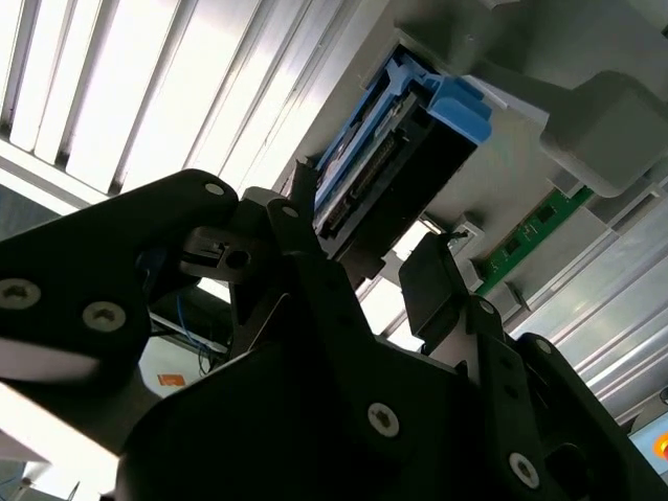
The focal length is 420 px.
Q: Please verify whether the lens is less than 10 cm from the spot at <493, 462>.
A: Yes.
